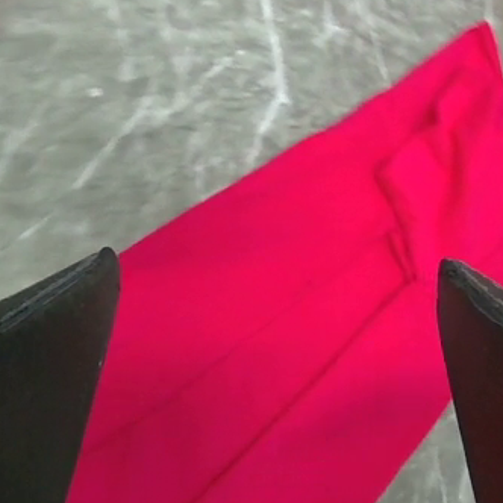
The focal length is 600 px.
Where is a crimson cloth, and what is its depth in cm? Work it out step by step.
Pixel: (273, 384)
Endpoints: (212, 199), (390, 477)
Apparent size = sqrt((390 - 212)^2 + (477 - 199)^2) = 330 px
True size: about 25.0 cm
Depth = focal length * true size / apparent size = 600 * 25.0 / 330 = 45.5 cm
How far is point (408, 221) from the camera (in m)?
0.502
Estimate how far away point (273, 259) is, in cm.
43.2
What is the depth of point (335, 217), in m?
0.467
